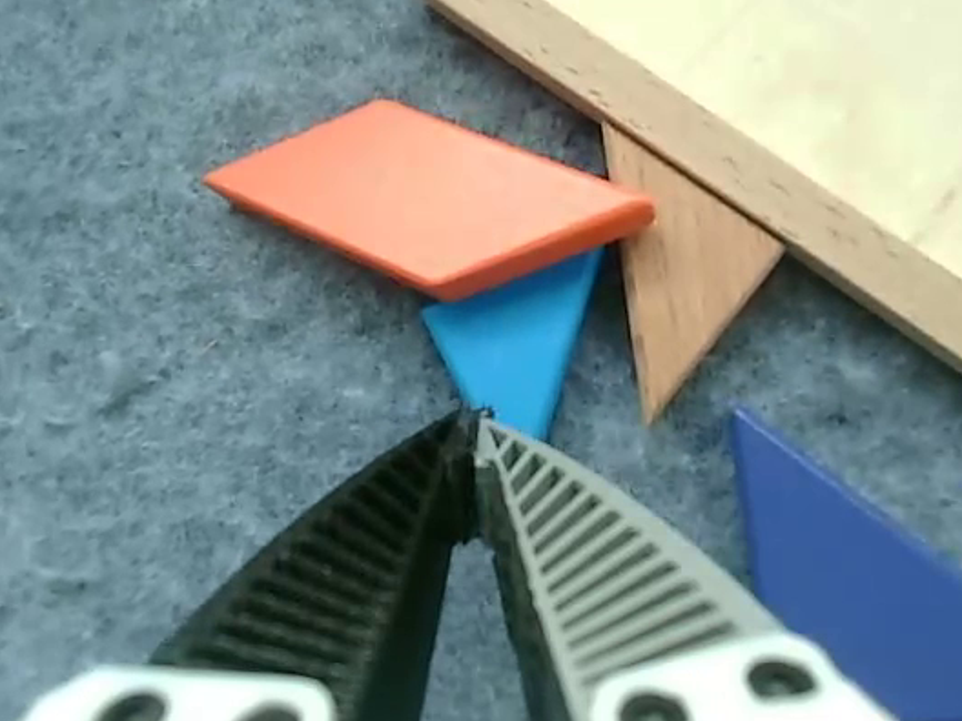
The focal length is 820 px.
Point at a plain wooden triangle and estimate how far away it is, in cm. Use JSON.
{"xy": [685, 266], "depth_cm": 12.0}
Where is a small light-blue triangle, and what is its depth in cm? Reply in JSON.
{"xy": [518, 341], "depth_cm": 12.5}
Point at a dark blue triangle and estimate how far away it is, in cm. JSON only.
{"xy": [868, 576], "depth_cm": 11.4}
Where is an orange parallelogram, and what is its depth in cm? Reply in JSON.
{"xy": [421, 195], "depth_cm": 12.2}
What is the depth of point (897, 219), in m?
0.122
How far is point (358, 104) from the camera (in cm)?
14.0
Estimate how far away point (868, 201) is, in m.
0.123
